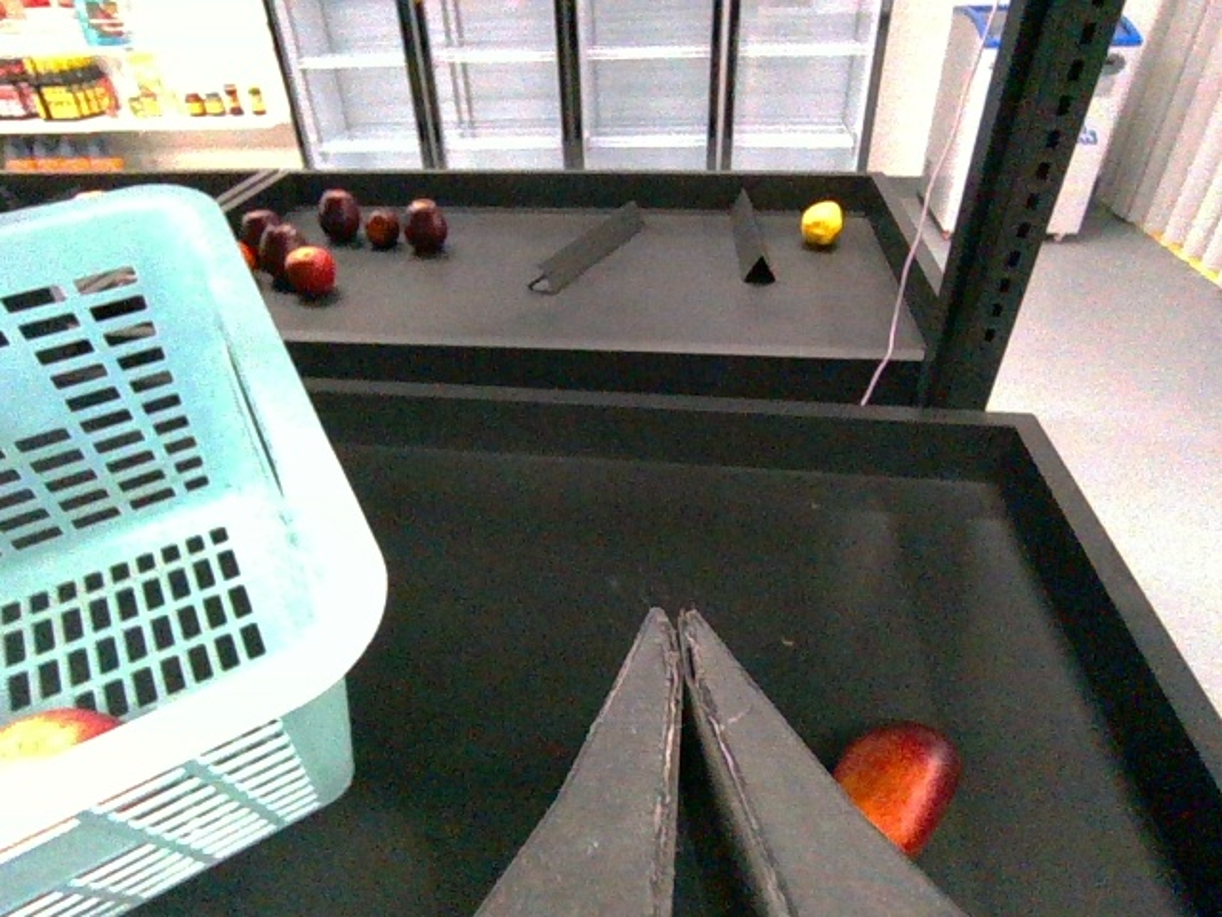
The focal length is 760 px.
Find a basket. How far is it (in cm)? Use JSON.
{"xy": [193, 574], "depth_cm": 43.0}
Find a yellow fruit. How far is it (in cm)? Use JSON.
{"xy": [825, 218], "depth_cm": 124.3}
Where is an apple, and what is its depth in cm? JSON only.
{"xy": [902, 768], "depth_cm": 45.0}
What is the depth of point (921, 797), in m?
0.441
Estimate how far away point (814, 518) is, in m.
0.723
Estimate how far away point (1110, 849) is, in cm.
46.2
